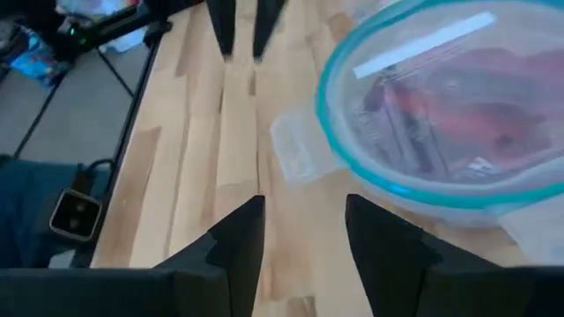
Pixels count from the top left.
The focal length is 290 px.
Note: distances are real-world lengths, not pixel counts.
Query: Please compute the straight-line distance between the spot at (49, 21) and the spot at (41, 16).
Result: 0.014 meters
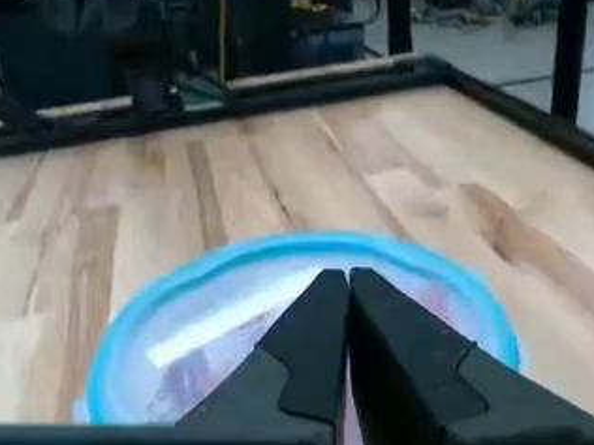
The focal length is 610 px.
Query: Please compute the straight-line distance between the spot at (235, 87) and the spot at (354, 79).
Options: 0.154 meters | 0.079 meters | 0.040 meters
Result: 0.154 meters
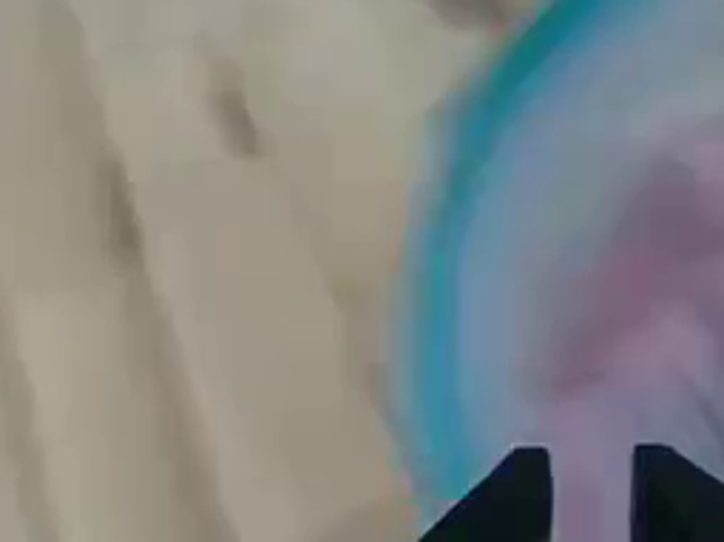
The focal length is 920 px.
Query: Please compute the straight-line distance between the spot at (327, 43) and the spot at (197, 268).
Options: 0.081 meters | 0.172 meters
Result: 0.081 meters
